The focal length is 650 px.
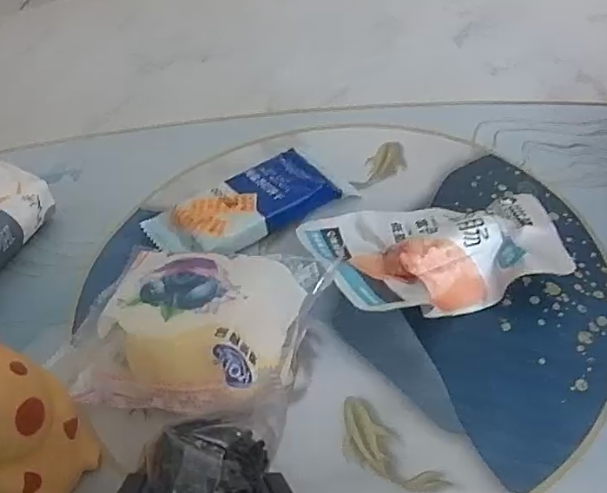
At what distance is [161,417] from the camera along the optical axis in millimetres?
237

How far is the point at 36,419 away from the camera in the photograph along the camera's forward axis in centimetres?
18.1

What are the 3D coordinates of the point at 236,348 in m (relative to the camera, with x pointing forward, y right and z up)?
(0.207, -0.022, -0.033)

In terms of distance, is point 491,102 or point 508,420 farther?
point 491,102

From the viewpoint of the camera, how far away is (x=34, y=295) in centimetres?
30.0

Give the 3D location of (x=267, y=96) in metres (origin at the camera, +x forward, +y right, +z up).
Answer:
(0.412, -0.021, 0.097)

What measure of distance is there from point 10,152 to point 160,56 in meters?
0.143

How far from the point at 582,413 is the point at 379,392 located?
0.080m

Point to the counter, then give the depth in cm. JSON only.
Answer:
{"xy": [526, 30], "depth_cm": 45.6}

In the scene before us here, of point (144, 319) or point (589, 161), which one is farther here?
point (589, 161)

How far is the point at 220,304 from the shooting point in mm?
219

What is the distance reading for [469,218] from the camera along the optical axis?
0.913 feet

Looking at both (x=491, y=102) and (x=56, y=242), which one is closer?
(x=56, y=242)

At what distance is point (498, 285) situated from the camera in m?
0.262

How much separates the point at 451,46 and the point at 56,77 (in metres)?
0.308

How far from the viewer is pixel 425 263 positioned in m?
0.265

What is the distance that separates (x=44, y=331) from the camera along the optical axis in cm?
28.0

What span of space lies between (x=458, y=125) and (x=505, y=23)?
16.0cm
